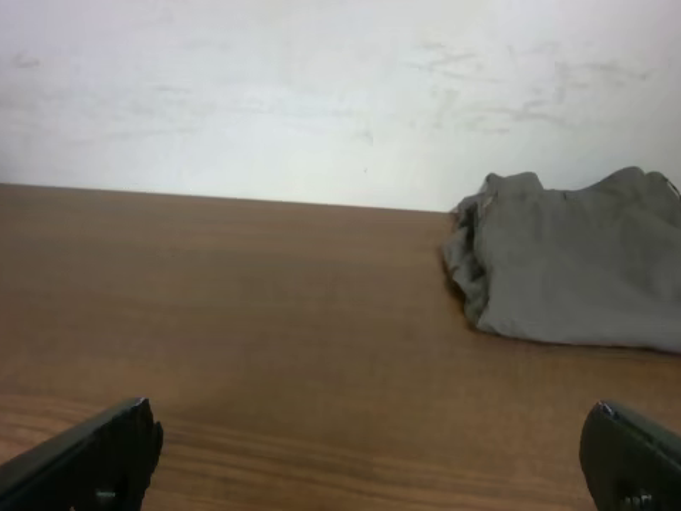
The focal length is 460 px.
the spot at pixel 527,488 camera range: 26.4 centimetres
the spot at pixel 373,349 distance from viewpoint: 37.5 centimetres
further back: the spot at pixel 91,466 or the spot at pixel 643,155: the spot at pixel 643,155
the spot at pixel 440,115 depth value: 55.6 centimetres
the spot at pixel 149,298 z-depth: 44.6 centimetres
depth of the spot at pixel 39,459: 6.8 centimetres
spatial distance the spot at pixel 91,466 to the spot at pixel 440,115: 54.7 centimetres
